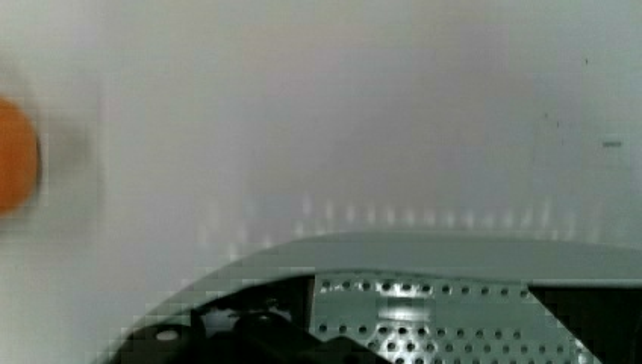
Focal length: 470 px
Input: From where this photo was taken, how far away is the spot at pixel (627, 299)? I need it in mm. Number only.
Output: 123
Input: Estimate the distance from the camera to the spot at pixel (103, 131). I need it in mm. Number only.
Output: 188
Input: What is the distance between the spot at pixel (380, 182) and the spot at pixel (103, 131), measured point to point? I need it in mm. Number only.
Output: 114
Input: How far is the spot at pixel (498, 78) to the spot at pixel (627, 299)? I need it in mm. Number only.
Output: 100
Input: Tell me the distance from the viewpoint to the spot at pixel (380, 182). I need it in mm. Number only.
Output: 194
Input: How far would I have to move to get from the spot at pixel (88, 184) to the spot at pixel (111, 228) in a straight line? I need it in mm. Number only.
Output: 20
